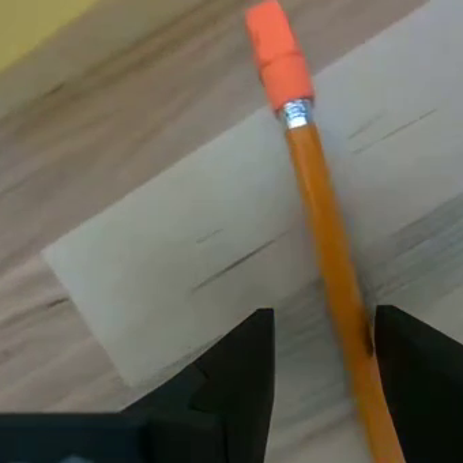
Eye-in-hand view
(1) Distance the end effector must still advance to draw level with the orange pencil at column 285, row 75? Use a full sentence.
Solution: For the fingertips to be even with the orange pencil at column 285, row 75, the arm must advance 1.3 centimeters.
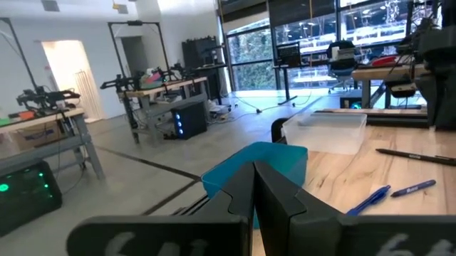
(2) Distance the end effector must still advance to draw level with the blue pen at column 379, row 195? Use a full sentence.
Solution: For the fingertips to be even with the blue pen at column 379, row 195, the arm must advance 21.7 centimeters.
